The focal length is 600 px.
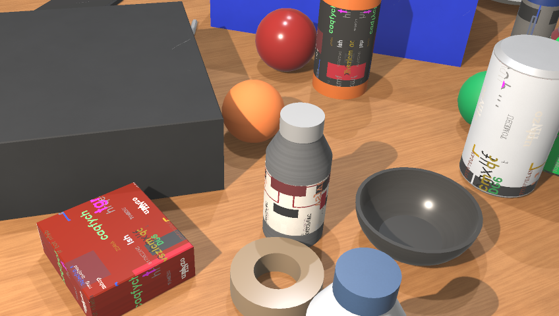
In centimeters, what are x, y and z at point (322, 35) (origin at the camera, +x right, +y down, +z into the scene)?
(4.2, -12.0, 58.8)

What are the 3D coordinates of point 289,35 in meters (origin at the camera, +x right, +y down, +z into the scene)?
(0.010, -0.124, 0.610)

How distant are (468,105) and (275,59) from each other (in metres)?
0.198

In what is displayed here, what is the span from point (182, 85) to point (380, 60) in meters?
0.284

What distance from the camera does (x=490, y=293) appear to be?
42.4 centimetres

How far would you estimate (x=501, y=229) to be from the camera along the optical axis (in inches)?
18.75

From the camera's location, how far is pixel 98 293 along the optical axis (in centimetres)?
36.9

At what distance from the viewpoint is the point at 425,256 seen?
40.6 cm

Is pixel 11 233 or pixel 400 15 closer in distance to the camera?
pixel 11 233

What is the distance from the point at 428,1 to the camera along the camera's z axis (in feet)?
2.130

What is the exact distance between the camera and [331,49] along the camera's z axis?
587mm

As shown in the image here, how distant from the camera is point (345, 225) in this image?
471 mm

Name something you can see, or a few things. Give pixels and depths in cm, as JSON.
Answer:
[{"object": "box", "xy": [117, 251], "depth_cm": 39.6}, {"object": "can", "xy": [514, 117], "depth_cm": 45.7}, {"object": "ball", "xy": [252, 110], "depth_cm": 51.2}]

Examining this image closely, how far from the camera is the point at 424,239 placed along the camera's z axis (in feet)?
1.501

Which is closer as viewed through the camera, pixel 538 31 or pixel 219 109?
pixel 219 109

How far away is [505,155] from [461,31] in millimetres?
229

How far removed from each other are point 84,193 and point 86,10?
216 millimetres

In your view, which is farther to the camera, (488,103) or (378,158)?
(378,158)
